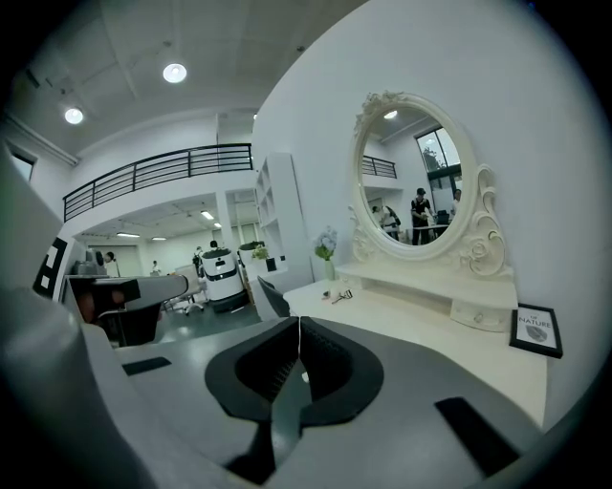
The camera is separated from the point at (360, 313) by 46.6 centimetres.
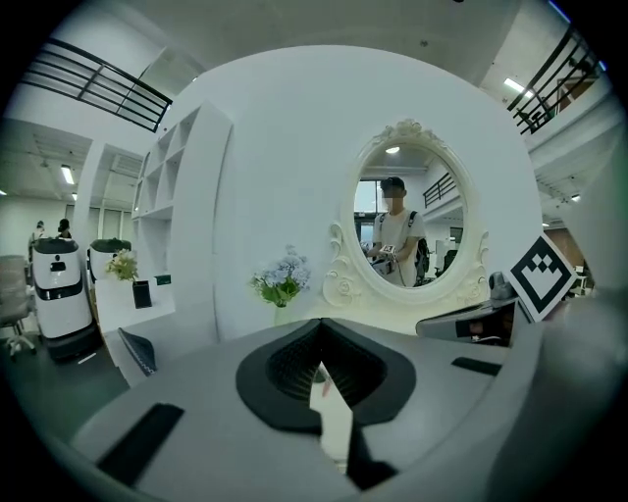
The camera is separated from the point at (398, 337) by 7.2 centimetres.
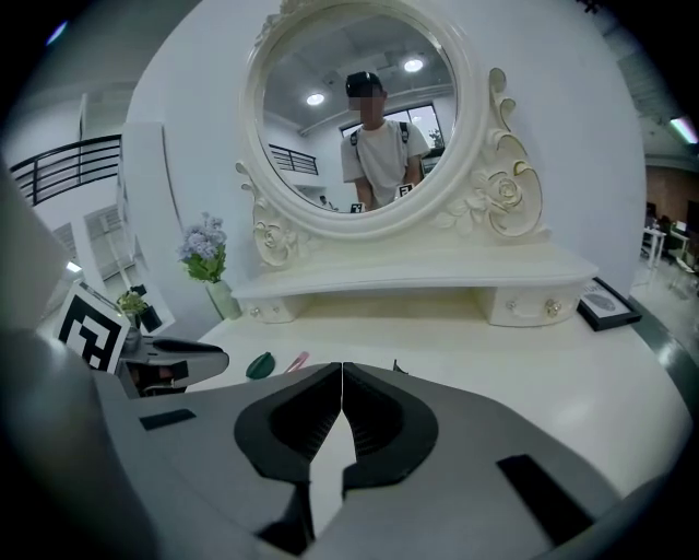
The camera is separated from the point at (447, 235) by 27.0 centimetres.
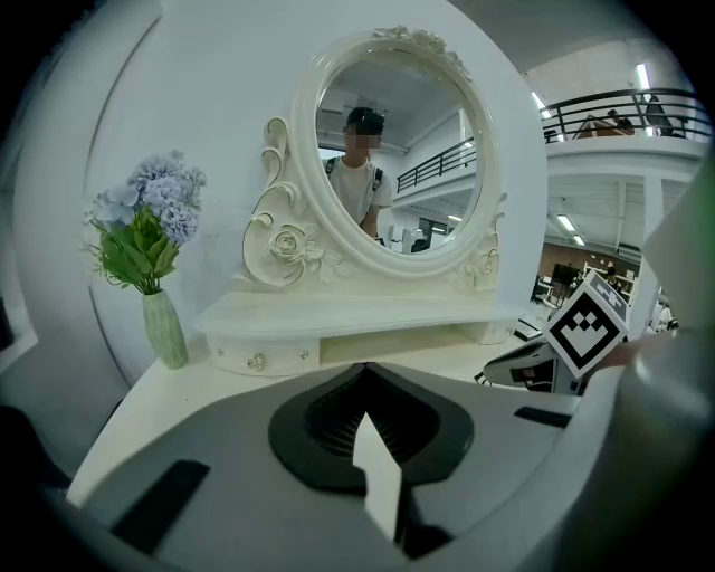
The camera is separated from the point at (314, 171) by 25.2 centimetres.
